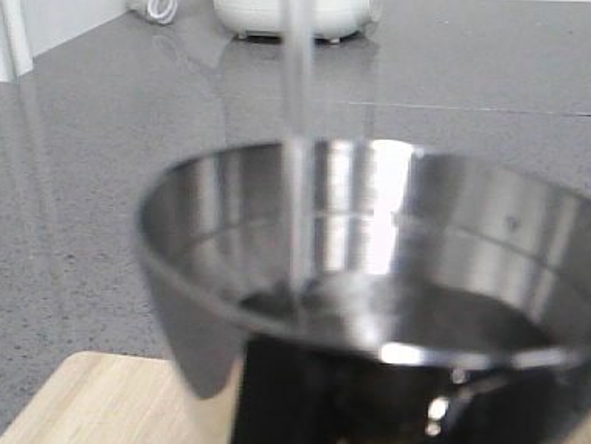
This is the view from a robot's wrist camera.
The surface at <551, 163> further away than the surface at <334, 298>? Reply YES or NO.
YES

Can you tell me which is farther away, the surface at <315, 325> or the surface at <84, 367>?
the surface at <84, 367>

The surface at <329, 232> closer than 7 cm to the lens? Reply YES or NO.
NO

So how far away from us is the surface at <171, 433> in this picture?
31.2 cm

What's the depth of the surface at <335, 117> in this frame?
72.5 cm

How far do you reckon the surface at <84, 367> is from the surface at <329, 232>?
26.1 cm

